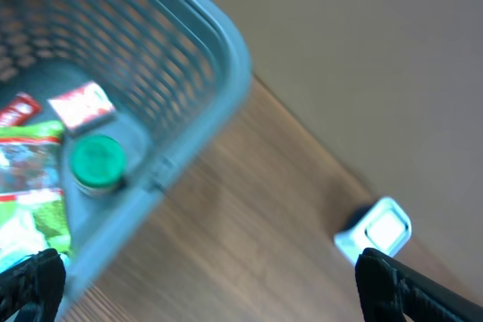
With respect to the fingers, the red bar wrapper is located on the left.
The side offset from the fingertips to the round green cap works out to 143 mm left.
The distance separating the small red-and-white sachet from the fingertips is 410 mm.
The red bar wrapper lies ahead of the gripper tips, along the gripper axis, by 322 mm.
